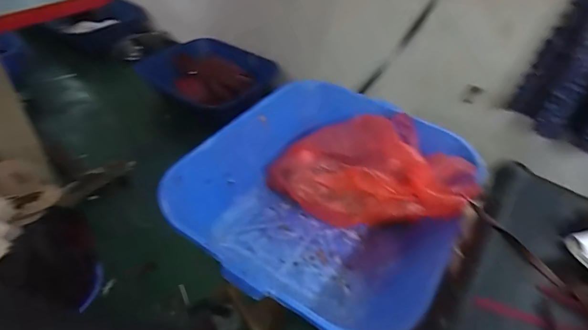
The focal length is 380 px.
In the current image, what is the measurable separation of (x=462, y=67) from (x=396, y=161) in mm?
757

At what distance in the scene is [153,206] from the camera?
4.750ft

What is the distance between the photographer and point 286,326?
1.10 metres

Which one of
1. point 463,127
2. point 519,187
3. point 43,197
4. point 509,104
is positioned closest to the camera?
point 519,187

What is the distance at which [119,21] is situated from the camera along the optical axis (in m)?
2.34

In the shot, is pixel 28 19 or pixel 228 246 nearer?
pixel 228 246

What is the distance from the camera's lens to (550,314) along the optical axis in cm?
47.0

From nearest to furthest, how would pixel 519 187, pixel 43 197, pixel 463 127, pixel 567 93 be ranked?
pixel 519 187, pixel 43 197, pixel 567 93, pixel 463 127

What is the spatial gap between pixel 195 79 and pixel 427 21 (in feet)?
4.16

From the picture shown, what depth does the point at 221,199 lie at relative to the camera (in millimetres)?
852

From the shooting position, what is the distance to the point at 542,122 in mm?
1220

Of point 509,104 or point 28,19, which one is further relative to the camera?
point 509,104

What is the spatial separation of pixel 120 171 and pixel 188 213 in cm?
85.6

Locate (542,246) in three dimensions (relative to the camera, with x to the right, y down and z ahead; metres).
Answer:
(0.357, 0.118, 0.547)

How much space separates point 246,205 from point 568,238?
61.8cm

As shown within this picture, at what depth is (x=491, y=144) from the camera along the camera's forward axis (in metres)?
1.50

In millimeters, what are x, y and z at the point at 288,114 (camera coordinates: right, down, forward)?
(-15, -128, 959)

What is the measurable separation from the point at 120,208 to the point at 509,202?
128.7 cm

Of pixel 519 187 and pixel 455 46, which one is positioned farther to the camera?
pixel 455 46

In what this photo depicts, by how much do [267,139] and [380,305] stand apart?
1.508 ft

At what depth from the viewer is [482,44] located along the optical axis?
52.42 inches

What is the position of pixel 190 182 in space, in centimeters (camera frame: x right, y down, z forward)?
(-21.3, 3.7, 77.9)

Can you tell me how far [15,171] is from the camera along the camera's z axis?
1.07 m
